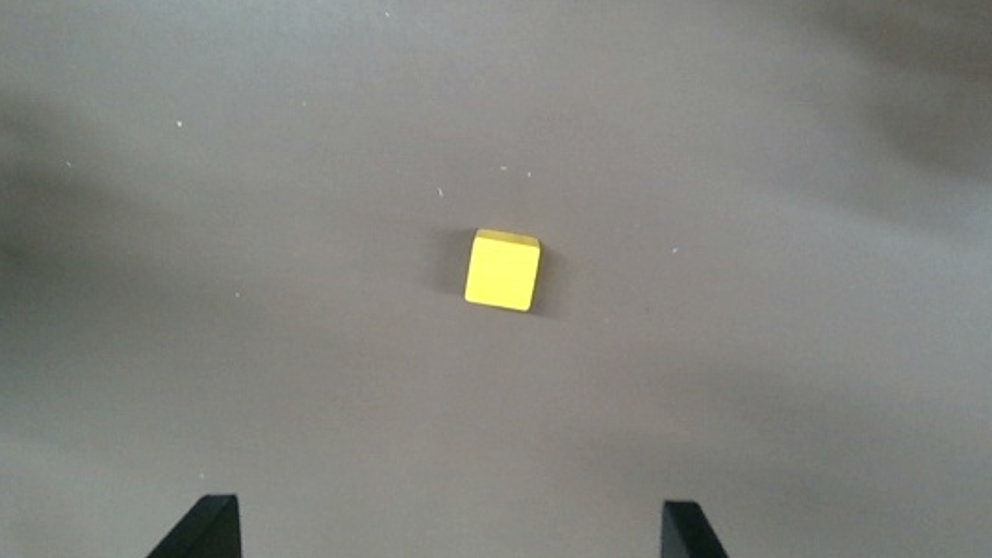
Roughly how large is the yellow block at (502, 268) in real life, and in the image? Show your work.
Real size ≈ 5.6 cm
Endpoints: (496, 306), (509, 233)
Size in pixels = √((509 − 496)² + (306 − 233)²) = 74 px
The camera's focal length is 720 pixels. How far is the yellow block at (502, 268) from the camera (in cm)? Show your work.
Depth = focal length × real size / size in pixels = 720 × 5.6 / 74 = 54.5 cm
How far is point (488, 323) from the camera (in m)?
0.595
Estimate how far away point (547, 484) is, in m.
0.616
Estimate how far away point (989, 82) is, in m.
0.539
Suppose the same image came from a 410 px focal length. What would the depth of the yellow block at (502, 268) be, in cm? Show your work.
Depth = focal length × real size / size in pixels = 410 × 5.6 / 74 = 31.0 cm
